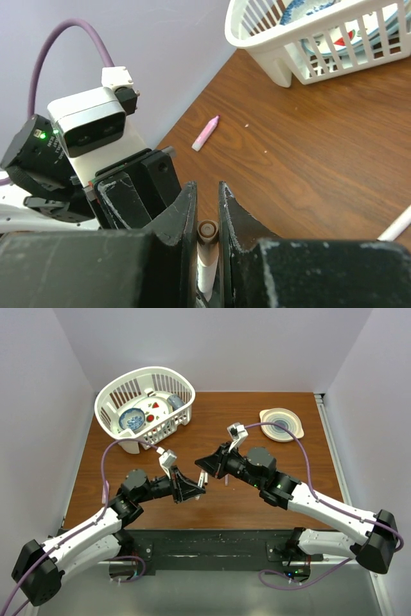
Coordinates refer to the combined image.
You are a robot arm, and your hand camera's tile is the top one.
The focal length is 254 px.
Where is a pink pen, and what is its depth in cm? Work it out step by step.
Location: (205, 133)
Opposite edges: (194, 149), (219, 115)
Size in the image = √((219 − 194)² + (149 − 115)²) = 42 px
Real size ≈ 9.9 cm
Distance from the camera = focal length × real size ÷ size in the image = 254 × 9.9 ÷ 42 = 59.9 cm
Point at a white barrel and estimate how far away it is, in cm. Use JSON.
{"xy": [205, 273], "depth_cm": 16.0}
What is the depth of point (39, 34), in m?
0.505
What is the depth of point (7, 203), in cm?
30.7
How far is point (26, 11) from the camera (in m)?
0.478
